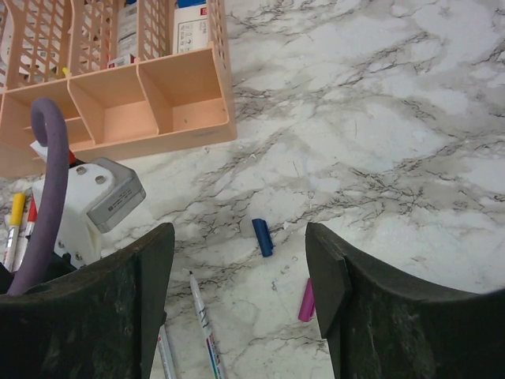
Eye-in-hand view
Of the blue cap located at x=260, y=225 and the yellow cap located at x=18, y=203, which would the gripper's fingertips have to travel farther to reach? Format: JSON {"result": "yellow cap"}
Direction check: does moving the yellow cap located at x=18, y=203 to the magenta pen cap located at x=308, y=308 mean going left or right in the image? Format: JSON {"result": "right"}
With respect to the image's vertical axis, is the yellow cap located at x=18, y=203 displaced down or up from the magenta pen cap located at x=308, y=308? Format: JSON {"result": "up"}
